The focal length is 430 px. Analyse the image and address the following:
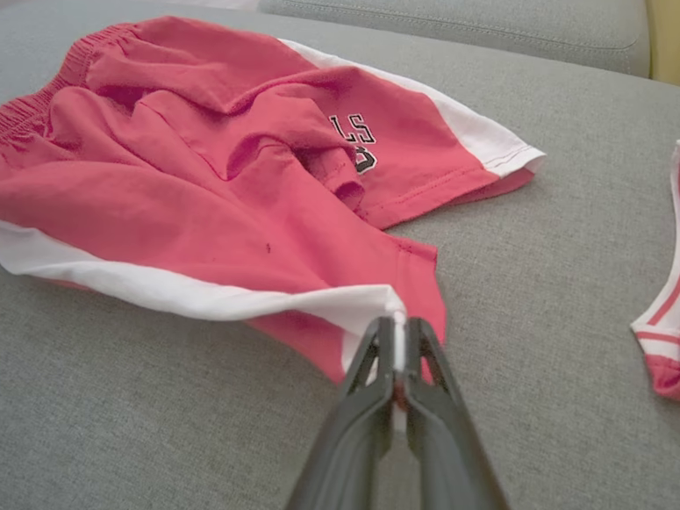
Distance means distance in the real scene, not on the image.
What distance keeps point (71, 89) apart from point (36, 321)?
0.14 m

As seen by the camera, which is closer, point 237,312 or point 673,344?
point 237,312

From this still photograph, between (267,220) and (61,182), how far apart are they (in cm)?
9.0

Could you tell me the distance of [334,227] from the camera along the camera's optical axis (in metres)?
0.20

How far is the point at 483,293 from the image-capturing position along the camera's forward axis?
7.71 inches

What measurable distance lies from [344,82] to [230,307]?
194mm

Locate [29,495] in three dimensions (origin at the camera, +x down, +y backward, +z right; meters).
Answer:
(0.097, -0.178, -0.125)

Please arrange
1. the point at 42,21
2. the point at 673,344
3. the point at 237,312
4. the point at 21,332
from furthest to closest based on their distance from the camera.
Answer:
the point at 42,21 → the point at 21,332 → the point at 673,344 → the point at 237,312

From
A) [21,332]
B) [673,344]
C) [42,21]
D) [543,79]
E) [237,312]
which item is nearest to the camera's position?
[237,312]

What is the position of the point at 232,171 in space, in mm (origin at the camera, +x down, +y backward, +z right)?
(-44, -246, -57)

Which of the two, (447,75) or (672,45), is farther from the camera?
(672,45)

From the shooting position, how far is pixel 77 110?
0.847ft

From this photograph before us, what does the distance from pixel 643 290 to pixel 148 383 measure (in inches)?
9.04

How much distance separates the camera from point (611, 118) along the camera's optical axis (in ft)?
0.93

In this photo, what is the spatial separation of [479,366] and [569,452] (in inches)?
1.89

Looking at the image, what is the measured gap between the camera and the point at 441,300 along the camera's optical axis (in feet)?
0.61

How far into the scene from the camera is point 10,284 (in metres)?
0.23

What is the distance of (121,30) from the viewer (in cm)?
31.0

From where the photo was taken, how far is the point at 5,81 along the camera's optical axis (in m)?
0.34

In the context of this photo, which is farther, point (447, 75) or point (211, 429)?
point (447, 75)

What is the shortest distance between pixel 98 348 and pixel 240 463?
8.5 centimetres

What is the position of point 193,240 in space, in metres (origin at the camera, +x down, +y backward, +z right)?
(-0.006, -0.199, -0.063)

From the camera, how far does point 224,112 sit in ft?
0.91
